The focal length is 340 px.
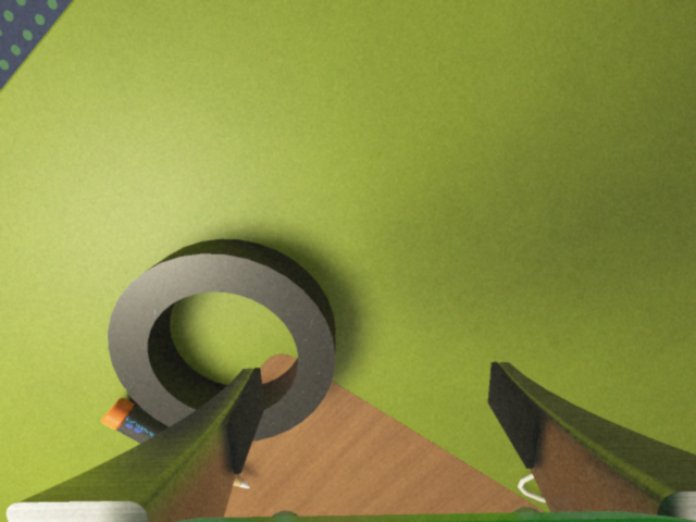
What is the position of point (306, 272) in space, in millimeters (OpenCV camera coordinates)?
(-22, 6, 180)

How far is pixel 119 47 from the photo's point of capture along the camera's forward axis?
14.5 centimetres

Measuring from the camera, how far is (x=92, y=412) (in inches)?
8.40

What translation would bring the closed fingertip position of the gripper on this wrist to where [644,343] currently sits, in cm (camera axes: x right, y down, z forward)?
(17.0, 0.7, 8.9)

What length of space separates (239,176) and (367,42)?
3.28 inches

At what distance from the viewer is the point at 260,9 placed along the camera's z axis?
5.58 inches

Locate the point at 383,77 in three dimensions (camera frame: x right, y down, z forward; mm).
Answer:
(16, -82, 152)

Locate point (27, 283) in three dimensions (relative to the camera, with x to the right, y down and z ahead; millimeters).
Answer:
(-173, 12, 182)

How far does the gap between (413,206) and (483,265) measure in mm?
52

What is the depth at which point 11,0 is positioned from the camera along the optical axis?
2.944 ft

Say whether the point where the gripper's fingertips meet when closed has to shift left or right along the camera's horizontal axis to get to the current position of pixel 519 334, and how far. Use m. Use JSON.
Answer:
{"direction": "right", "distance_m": 0.092}

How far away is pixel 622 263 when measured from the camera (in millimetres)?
186

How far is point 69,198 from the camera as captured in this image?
0.167 m

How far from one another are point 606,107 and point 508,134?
46 mm

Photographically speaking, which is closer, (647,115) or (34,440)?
(647,115)

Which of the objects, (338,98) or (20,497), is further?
(20,497)

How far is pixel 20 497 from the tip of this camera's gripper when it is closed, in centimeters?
29.7

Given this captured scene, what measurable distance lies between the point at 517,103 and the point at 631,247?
0.103 metres

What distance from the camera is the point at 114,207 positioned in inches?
6.65

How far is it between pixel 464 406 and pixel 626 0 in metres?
0.222

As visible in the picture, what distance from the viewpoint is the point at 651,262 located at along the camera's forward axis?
0.610 feet

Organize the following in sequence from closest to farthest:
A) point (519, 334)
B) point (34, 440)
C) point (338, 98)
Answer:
1. point (338, 98)
2. point (519, 334)
3. point (34, 440)

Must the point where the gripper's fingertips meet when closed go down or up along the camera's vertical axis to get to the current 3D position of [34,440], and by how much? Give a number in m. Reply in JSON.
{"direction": "down", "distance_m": 0.075}

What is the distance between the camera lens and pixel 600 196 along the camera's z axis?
17.2cm

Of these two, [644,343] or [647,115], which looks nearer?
[647,115]

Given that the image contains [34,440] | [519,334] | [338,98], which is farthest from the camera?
[34,440]
